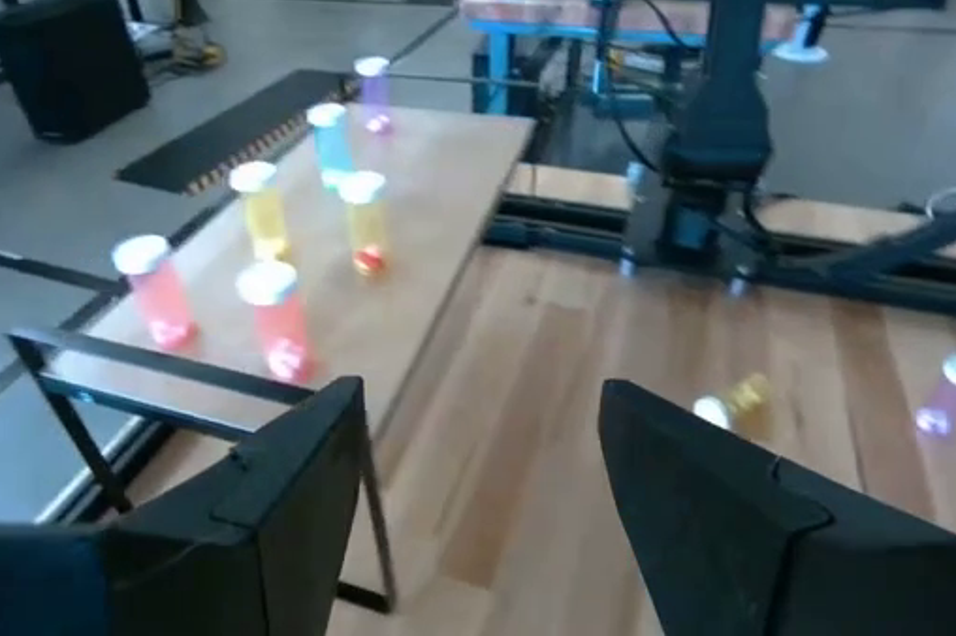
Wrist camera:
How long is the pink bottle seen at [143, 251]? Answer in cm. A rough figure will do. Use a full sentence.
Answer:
At full length, the pink bottle seen at [143, 251] measures close to 6 cm.
